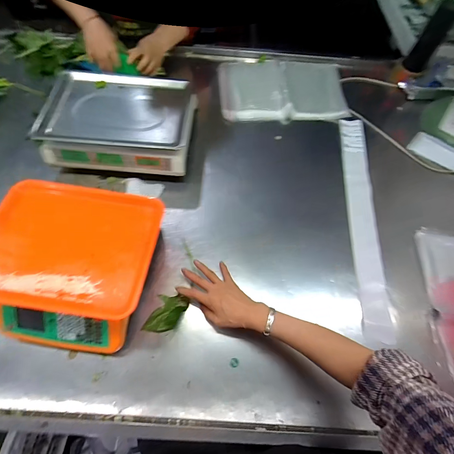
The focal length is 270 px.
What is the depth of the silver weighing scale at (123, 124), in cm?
70.1
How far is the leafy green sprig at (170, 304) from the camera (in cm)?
56.4
